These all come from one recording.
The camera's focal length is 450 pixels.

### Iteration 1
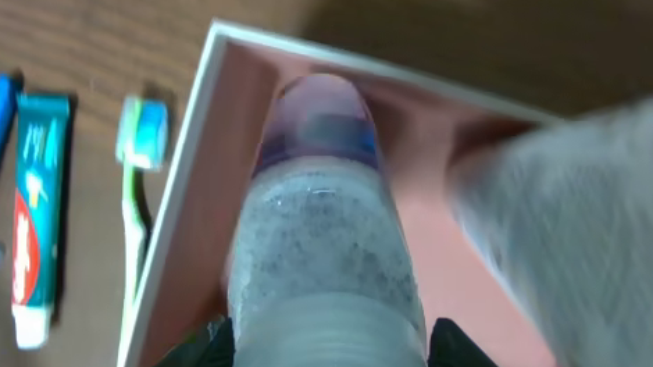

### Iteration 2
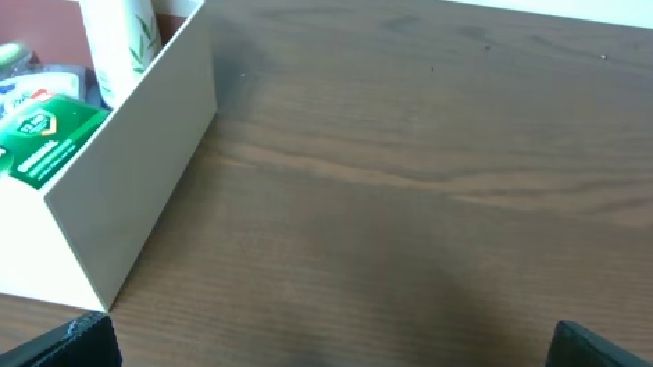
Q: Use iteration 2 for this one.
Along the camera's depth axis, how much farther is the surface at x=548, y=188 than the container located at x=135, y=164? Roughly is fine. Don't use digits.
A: Nine centimetres
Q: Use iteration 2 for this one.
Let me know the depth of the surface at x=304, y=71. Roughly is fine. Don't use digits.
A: Forty-two centimetres
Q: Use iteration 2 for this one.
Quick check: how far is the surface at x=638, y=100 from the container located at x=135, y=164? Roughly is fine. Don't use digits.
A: Forty-five centimetres
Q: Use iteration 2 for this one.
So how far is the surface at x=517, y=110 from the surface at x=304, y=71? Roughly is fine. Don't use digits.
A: Twenty centimetres
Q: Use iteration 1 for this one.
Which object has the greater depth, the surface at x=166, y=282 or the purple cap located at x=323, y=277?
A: The surface at x=166, y=282
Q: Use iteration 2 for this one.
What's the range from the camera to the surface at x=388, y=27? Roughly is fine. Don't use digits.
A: Fifty centimetres
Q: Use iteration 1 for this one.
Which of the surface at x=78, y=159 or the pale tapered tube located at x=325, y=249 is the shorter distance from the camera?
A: The pale tapered tube located at x=325, y=249
